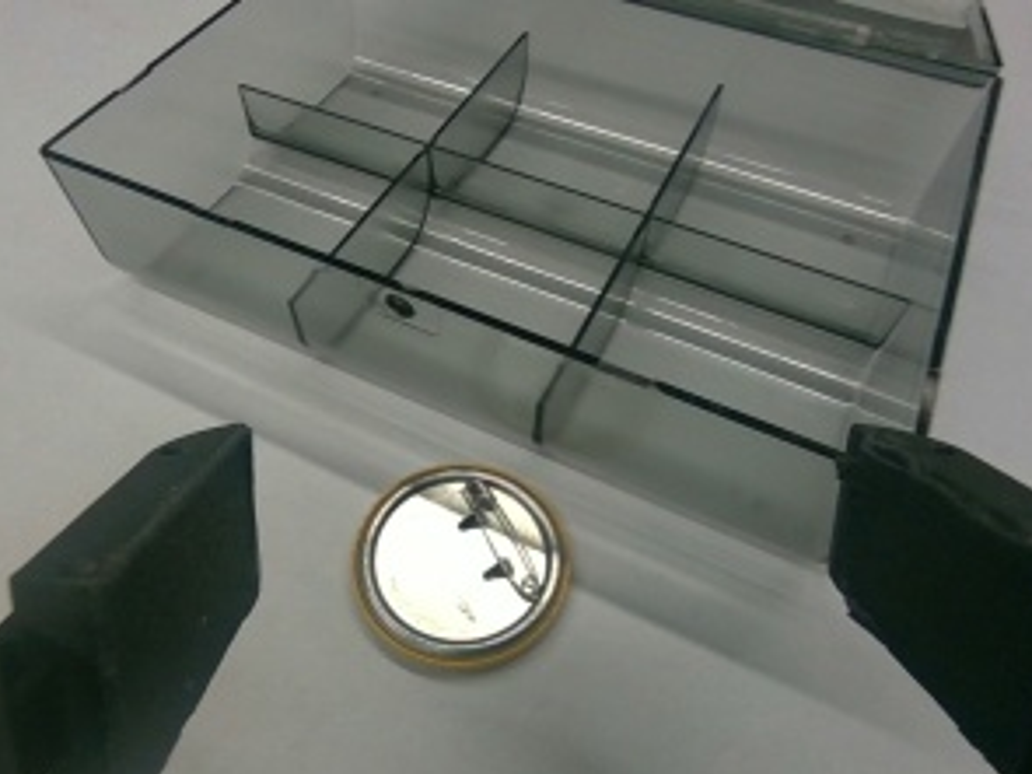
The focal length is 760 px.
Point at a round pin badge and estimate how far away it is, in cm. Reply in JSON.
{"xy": [463, 565], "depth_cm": 15.4}
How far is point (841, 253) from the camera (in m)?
0.203
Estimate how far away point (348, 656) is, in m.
0.147
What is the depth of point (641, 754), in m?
0.136
